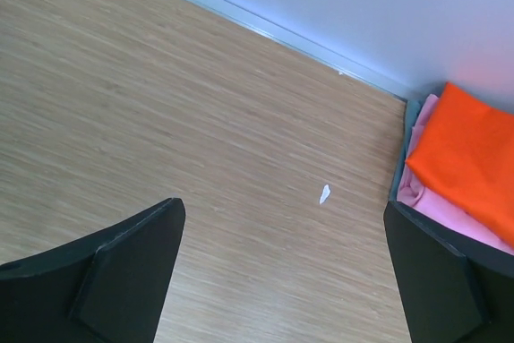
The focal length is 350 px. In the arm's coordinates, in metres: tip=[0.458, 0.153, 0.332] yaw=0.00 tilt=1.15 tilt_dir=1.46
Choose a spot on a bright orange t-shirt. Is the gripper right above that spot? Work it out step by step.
Bright orange t-shirt: pixel (500, 165)
Where the gripper would land: (223, 241)
Error right in the picture ≈ 0.349 m
Error up in the picture ≈ 0.101 m
Picture right, in the arm's axes = (cos(yaw), sin(yaw)) = (cos(0.00), sin(0.00)) = (1.000, 0.000)
Picture up, in the arm's axes = (-sin(yaw), cos(yaw)) = (0.000, 1.000)
Move = error right × picture right + error up × picture up = 0.349 × (1.000, 0.000) + 0.101 × (0.000, 1.000) = (0.349, 0.101) m
Goal = tip + move = (0.458, 0.153) + (0.349, 0.101) = (0.807, 0.254) m
Length of the move = √(0.349² + 0.101²) = 0.363 m
Lined up (within 0.02 m)? 0.363 ≥ 0.02, so no
